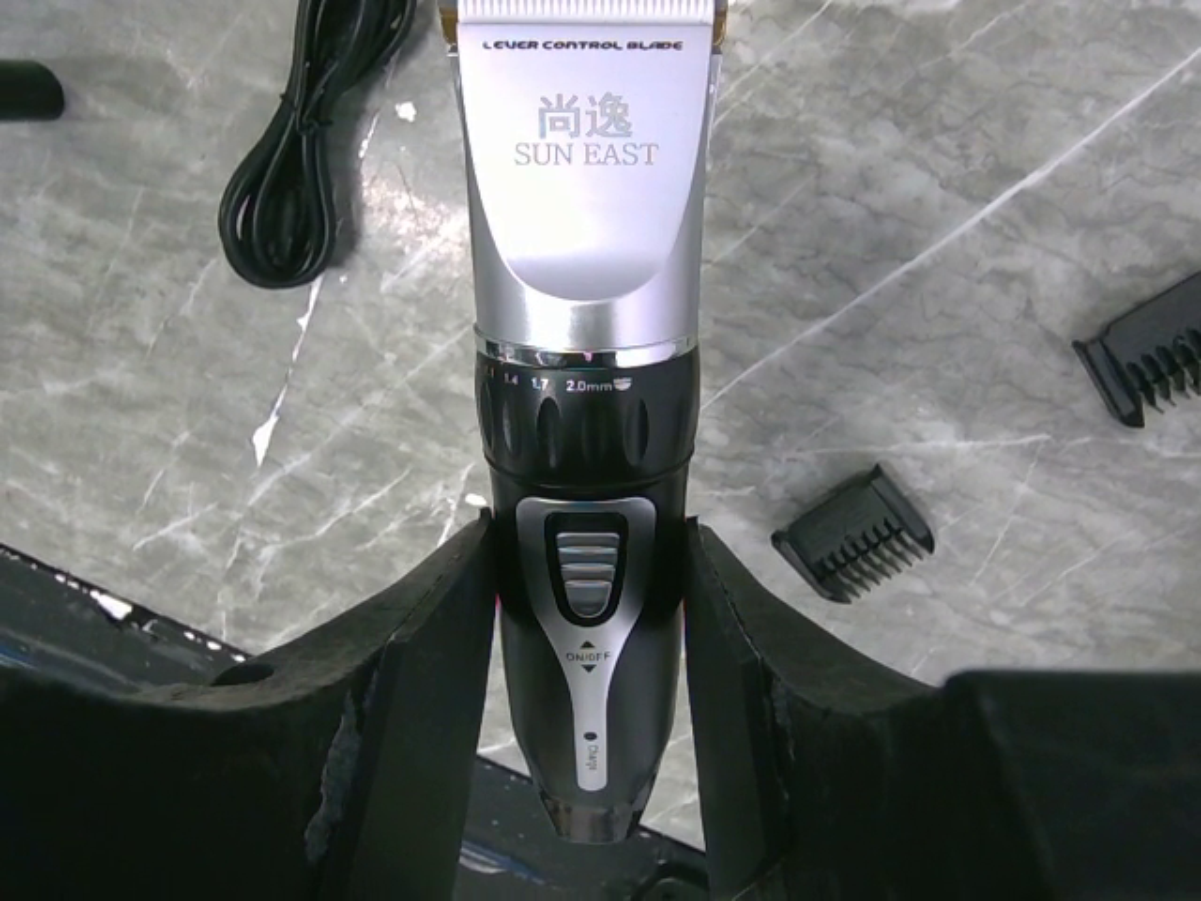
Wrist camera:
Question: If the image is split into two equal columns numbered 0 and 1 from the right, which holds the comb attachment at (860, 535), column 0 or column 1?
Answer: Column 0

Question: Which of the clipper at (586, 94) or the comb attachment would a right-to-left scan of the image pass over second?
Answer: The clipper

